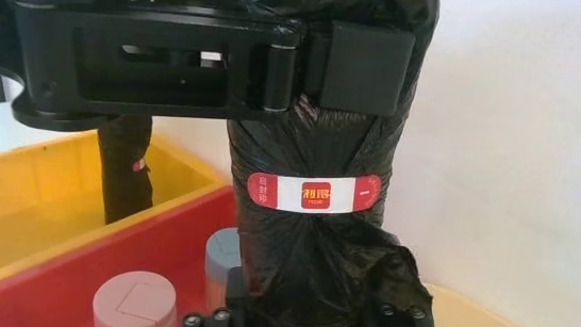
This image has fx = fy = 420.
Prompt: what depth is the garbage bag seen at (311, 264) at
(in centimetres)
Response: The depth is 13.2 cm.

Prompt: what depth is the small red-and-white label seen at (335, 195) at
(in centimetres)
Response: The depth is 12.0 cm.

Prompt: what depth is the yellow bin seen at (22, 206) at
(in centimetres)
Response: The depth is 44.4 cm.

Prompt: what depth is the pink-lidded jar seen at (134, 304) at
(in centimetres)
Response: The depth is 25.4 cm.

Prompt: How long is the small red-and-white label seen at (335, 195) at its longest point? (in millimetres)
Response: 38 mm, roughly.

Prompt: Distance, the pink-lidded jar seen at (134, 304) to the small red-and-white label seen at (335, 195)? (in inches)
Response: approx 7.2 in

